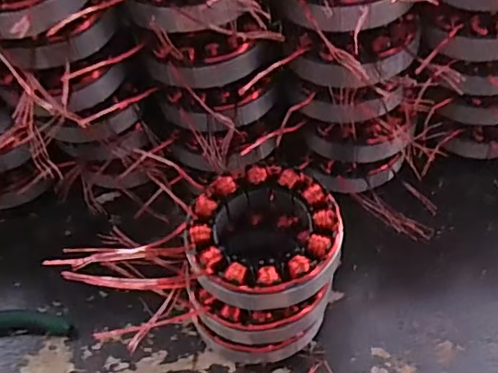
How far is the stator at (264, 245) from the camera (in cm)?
32.2
